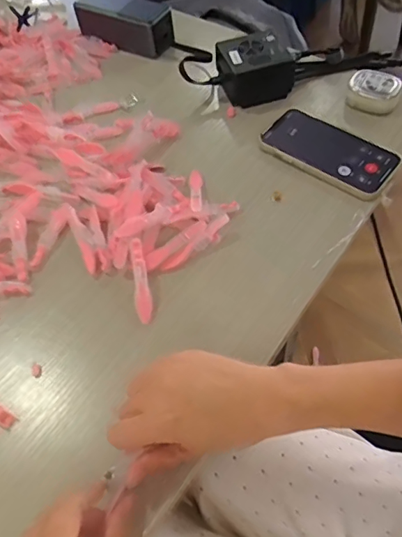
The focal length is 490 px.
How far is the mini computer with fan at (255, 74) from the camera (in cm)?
58.8
